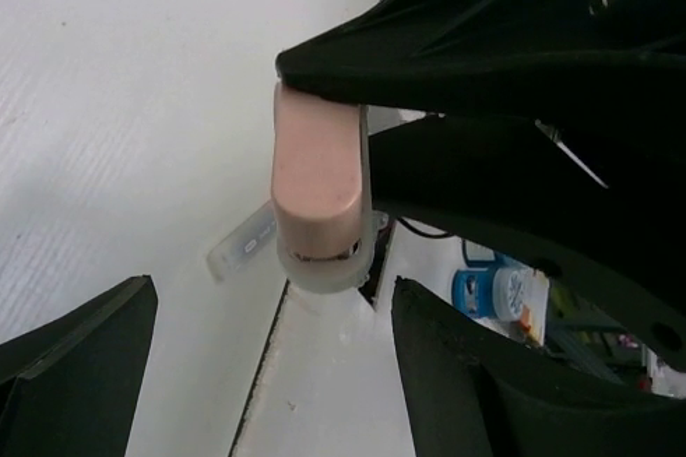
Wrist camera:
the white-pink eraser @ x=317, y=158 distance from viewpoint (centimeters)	13.4
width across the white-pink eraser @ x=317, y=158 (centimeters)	2.1
